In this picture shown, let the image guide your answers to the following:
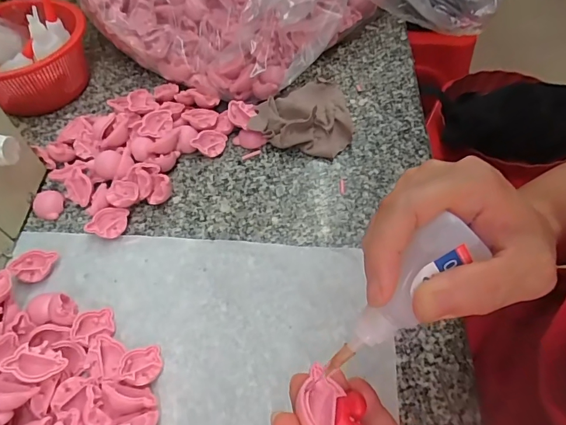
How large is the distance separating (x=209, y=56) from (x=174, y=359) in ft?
1.068

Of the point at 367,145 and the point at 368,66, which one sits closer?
the point at 367,145

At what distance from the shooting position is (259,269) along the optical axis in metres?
0.358

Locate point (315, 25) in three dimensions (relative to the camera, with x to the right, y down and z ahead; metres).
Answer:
(0.036, -0.206, 0.459)

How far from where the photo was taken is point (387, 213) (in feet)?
0.569

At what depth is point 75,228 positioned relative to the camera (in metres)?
0.390

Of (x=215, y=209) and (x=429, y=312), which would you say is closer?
(x=429, y=312)

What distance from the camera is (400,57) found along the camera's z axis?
524mm

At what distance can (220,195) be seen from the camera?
40.7 cm

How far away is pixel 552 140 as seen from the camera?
2.273ft

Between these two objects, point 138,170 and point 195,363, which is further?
point 138,170

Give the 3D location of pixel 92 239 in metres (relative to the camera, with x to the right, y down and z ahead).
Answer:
(-0.173, 0.025, 0.377)

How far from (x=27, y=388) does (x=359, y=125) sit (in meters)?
0.376

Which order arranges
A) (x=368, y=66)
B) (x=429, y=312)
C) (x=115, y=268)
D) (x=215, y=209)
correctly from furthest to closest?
(x=368, y=66) > (x=215, y=209) > (x=115, y=268) > (x=429, y=312)

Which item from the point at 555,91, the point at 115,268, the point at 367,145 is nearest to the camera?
the point at 115,268

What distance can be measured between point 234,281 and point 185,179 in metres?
0.127

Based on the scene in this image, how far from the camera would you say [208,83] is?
463 millimetres

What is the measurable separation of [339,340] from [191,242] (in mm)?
154

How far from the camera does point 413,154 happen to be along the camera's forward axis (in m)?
0.429

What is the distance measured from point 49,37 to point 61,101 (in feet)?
0.228

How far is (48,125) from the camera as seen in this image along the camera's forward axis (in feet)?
1.542

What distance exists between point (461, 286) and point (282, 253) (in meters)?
0.213

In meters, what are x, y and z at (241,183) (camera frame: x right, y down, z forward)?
(-0.042, -0.029, 0.415)
